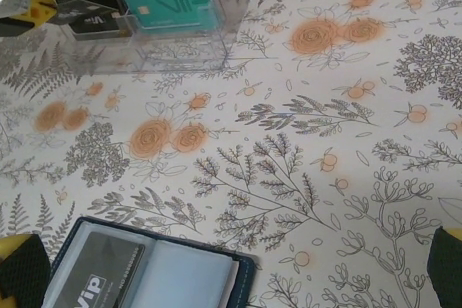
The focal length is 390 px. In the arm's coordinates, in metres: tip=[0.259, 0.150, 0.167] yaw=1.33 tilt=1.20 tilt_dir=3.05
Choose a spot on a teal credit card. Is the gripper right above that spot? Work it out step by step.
Teal credit card: pixel (173, 4)
Going straight down, the gripper lands: below the image
Error right in the image ≈ -0.094 m
Error up in the image ≈ 0.280 m
Image right, in the arm's axes = (cos(yaw), sin(yaw)) = (cos(1.33), sin(1.33)) = (0.238, 0.971)
Image up, in the arm's axes = (-sin(yaw), cos(yaw)) = (-0.971, 0.238)
Move = error right · image right + error up · image up = -0.094 · (0.238, 0.971) + 0.280 · (-0.971, 0.238) = (-0.294, -0.025) m
Target = tip + move = (0.259, 0.150) + (-0.294, -0.025) = (-0.035, 0.125) m
Length of the move = √((-0.294)² + (-0.025)²) = 0.295 m
Lined up (within 0.02 m)? 0.295 ≥ 0.02, so no
